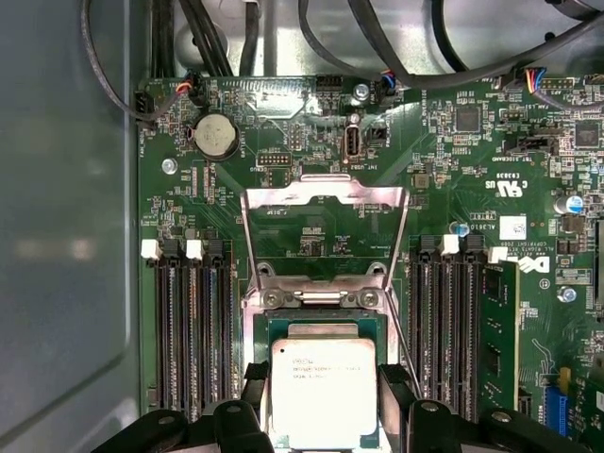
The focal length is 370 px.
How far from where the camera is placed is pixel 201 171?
18.4 centimetres

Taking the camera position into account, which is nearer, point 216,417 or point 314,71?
point 216,417

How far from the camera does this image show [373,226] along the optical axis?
18.3cm

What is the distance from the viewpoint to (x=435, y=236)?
0.596ft

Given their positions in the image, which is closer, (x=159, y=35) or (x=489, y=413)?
(x=489, y=413)

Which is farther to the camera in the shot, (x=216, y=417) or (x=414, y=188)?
(x=414, y=188)

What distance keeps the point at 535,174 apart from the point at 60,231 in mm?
208

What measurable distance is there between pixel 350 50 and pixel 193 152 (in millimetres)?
98

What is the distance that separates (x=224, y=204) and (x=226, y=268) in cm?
3.1

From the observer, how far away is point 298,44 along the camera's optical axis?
0.643ft

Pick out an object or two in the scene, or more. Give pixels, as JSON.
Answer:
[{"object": "cpu cover", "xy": [284, 197]}]

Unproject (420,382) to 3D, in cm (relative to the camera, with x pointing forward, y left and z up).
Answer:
(18.1, -5.8, -7.4)

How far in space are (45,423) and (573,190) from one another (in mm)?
240

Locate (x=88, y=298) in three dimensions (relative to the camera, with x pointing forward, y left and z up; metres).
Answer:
(0.148, 0.086, -0.027)

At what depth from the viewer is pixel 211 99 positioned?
0.184 metres

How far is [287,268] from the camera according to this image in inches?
7.23

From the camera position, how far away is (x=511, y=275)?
151 millimetres

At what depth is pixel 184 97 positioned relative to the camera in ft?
0.603
